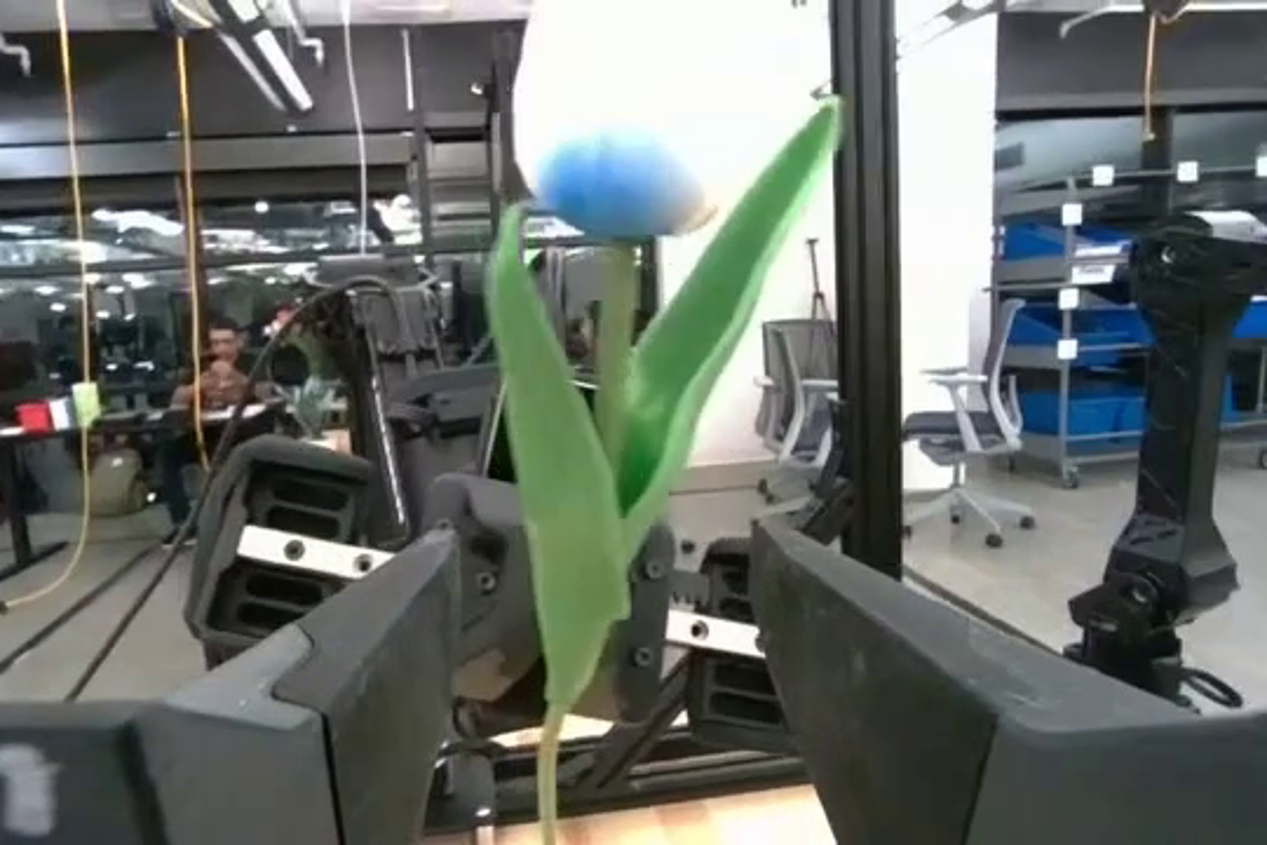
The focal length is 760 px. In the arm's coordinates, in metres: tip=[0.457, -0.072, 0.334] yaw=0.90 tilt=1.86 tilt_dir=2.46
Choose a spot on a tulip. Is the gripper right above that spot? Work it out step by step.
Tulip: at (594, 174)
Where the gripper would land: (612, 562)
Gap right in the image ≈ 0.000 m
Gap up in the image ≈ -0.016 m, after correcting for the viewing angle (in raw pixels, the point is above the landing spot)
Image right, in the arm's axes = (cos(yaw), sin(yaw)) = (cos(0.90), sin(0.90)) = (0.622, 0.783)
Image up, in the arm's axes = (-sin(yaw), cos(yaw)) = (-0.783, 0.622)
Move = gap right × image right + gap up × image up = 0.000 × (0.622, 0.783) + (-0.016) × (-0.783, 0.622) = (0.013, -0.010) m
Goal = tip + move = (0.457, -0.072) + (0.013, -0.010) = (0.470, -0.082) m
Distance to move = √(0.013² + (-0.010)²) = 0.016 m
Lined up (within 0.02 m)? 0.016 < 0.02, so yes
